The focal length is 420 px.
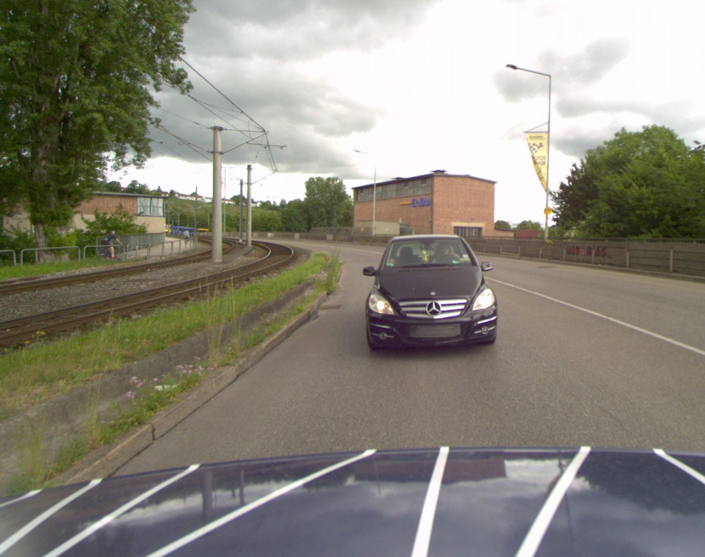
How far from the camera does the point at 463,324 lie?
196 inches

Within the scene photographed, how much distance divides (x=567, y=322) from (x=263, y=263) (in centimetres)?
1929

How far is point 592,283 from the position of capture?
11.8 metres

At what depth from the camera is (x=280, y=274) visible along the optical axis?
17.0 meters

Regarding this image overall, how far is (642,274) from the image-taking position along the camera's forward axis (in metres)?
12.0

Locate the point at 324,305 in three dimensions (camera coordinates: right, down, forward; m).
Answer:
(-0.54, 0.65, 11.13)

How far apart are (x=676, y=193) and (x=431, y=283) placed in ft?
58.3

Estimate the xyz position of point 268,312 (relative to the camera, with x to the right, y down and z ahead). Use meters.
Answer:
(-1.36, 0.58, 8.08)

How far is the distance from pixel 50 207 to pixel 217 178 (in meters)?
8.26

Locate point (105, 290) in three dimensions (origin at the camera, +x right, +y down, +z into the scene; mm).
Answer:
(-6920, 257, 14320)

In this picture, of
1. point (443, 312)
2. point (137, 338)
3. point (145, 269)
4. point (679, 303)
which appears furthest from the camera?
point (145, 269)

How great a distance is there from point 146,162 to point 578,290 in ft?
84.0

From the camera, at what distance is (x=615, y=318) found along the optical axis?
713 centimetres

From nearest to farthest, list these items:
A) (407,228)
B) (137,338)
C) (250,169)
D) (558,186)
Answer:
(137,338) < (558,186) < (250,169) < (407,228)

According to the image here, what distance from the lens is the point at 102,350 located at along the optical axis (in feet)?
19.6

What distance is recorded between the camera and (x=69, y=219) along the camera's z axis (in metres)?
24.0

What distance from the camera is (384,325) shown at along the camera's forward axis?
17.5 ft

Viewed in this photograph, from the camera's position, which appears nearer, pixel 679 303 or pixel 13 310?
pixel 679 303

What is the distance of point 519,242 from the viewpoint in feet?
70.9

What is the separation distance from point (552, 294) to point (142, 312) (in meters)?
9.41

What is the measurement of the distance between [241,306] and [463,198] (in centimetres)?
4821

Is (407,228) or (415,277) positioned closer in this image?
(415,277)

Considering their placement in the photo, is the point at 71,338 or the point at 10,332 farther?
the point at 10,332
